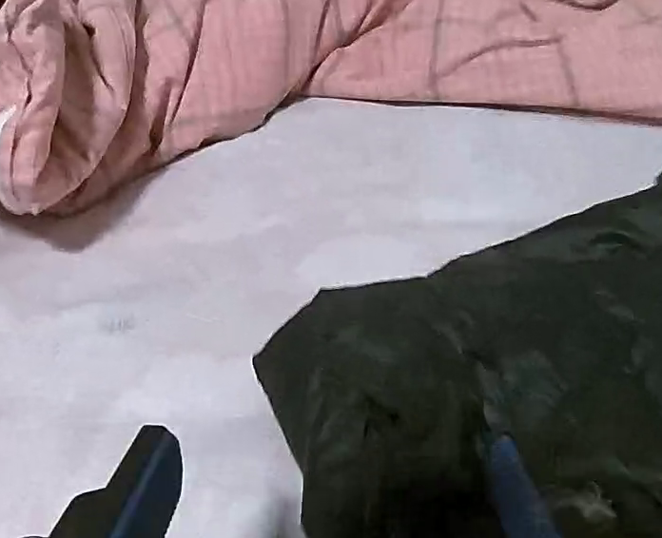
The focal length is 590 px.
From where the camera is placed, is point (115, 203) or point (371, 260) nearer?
point (371, 260)

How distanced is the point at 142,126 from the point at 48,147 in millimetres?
127

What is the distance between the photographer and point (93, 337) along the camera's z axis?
0.303m

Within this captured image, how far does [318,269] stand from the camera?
328 millimetres

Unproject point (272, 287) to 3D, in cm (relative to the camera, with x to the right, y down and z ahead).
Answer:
(-3.2, 1.0, 32.0)

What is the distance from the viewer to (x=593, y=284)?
0.223 m

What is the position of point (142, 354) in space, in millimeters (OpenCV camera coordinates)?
(-96, 43, 286)

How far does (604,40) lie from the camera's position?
0.447 m

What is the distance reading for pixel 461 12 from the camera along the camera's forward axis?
48.2 cm

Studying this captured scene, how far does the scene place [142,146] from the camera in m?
0.442

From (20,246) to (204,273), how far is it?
0.560 ft

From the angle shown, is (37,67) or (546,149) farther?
(546,149)

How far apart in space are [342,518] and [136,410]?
13.4cm

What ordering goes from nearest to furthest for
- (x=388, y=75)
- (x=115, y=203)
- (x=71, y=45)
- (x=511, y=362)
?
(x=511, y=362) < (x=71, y=45) < (x=115, y=203) < (x=388, y=75)

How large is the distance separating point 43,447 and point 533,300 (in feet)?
0.740

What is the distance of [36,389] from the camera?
27.3 centimetres

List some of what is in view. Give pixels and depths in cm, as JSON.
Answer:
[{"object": "lilac bed sheet", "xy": [163, 297], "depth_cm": 32.5}]

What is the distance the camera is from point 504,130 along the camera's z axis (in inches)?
17.40
